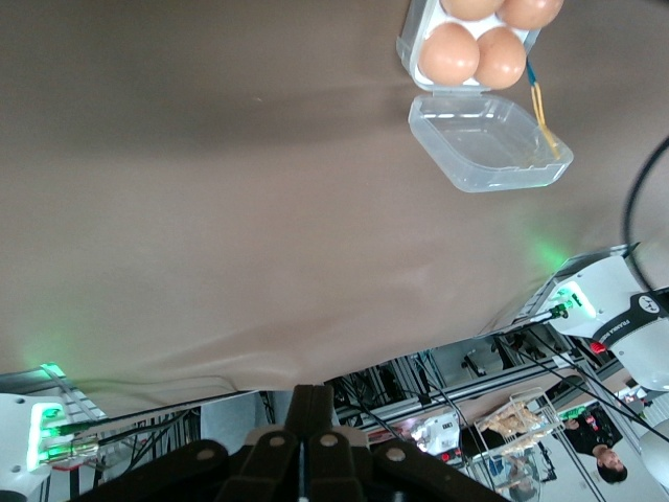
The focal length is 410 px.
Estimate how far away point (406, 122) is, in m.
0.393
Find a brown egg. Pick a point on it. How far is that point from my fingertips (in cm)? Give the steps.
Where the fingertips would meet: at (312, 408), depth ≈ 16.4 cm
Brown egg: at (450, 52), depth ≈ 28.8 cm
Forward = object depth - fingertip depth = 28.8 - 16.4 = 12.4 cm
Right of the fingertips ≈ 9.1 cm
Down from the fingertips ≈ -20.7 cm
Straight-line distance = √(forward² + right² + down²) = √(12.4² + 9.1² + (-20.7)²) = 25.8 cm
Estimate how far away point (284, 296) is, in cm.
55.8
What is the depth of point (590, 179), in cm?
58.3
